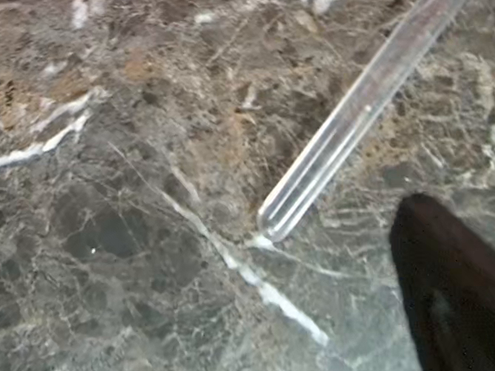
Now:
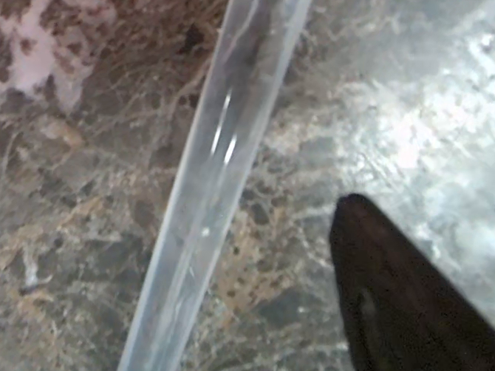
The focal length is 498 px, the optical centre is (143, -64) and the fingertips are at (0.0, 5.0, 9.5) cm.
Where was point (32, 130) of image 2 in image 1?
[292, 16]
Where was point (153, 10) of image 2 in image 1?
out of view
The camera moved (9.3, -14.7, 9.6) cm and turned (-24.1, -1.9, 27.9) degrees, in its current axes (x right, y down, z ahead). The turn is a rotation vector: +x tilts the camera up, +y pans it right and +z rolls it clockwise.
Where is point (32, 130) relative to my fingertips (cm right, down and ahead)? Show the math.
Match in image 1: (292, 16)
Lens distortion: small
Corrected for the turn = (292, 16) rotated by (24.1, 1.9, -27.9) degrees = (287, -279)
Parallax in y = -279 - 130 = -409 px
Pixels from centre = -279 - (-64) = -215 px
Depth = (focal length * move down - pixels from centre * move ahead) / parallax = (498 * (-14.7) - (-215) * 9.6) / (-409) = (-7320.6 - (-2064)) / (-409) = -5256.6 / (-409) = 12.9 cm
Right of the camera ≈ -2.9 cm
Down from the camera ≈ 4.7 cm
Offset = (right, down, depth) - fingertips = (-2.9, 4.7, 12.9) - (0.0, 5.0, 9.5) = (-2.9, -0.3, 3.4) cm
Would the fingertips close on that exact spot? no
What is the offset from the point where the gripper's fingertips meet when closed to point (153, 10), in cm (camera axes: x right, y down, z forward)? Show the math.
Match in image 1: out of view, so can't triangulate
Depth by eye ≈ 11.5 cm
Right of the camera = (x - centre x) * depth / focal length = (153 - 143) * 11.5 / 498 = 0.2 cm
Down from the camera = (y - centre y) * depth / focal length = (10 - (-64)) * 11.5 / 498 = 1.7 cm
Offset = (right, down, depth) - fingertips = (0.2, 1.7, 11.5) - (0.0, 5.0, 9.5) = (0.2, -3.3, 2.0) cm
Would the fingertips close on that exact spot? no
